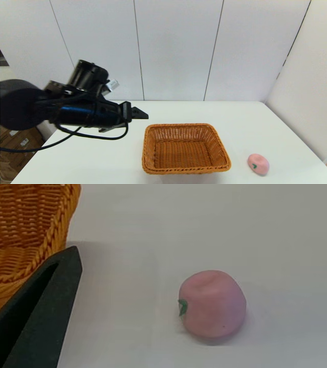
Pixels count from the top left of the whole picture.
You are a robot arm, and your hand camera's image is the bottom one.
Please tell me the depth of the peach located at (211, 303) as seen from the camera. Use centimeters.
32.3 cm
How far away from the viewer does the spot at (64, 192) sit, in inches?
17.0 in
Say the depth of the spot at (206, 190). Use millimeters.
562 mm
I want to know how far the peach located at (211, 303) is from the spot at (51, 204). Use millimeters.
224 mm
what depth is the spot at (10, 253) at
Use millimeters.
466 mm
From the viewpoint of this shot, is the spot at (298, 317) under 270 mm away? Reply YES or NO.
NO
